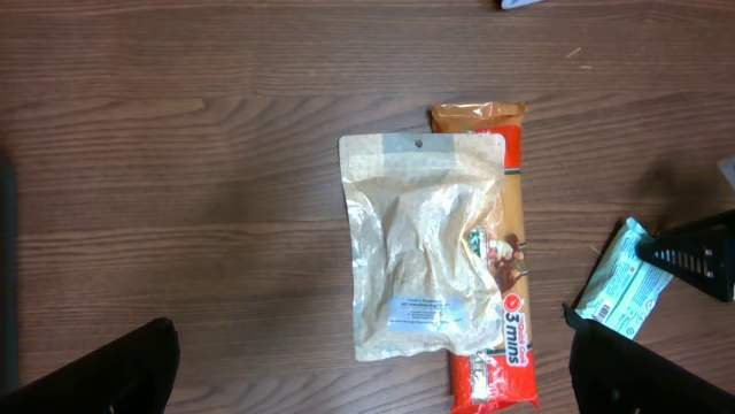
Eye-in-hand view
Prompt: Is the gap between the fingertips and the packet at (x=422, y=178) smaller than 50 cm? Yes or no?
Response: yes

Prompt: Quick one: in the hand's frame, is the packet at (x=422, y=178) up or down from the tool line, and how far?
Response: down 6.6 cm

